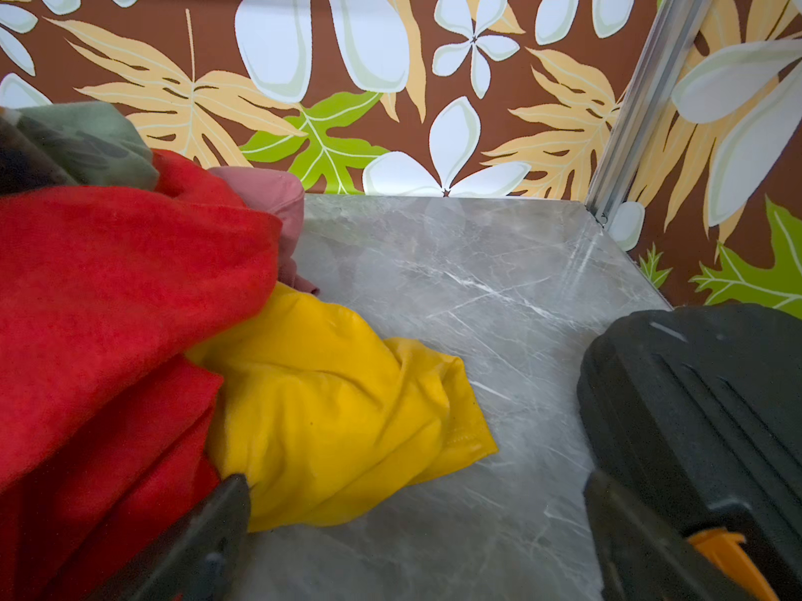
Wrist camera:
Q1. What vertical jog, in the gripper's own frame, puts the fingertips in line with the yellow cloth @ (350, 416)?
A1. down by 26 mm

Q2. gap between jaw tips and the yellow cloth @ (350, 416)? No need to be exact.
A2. 65 mm

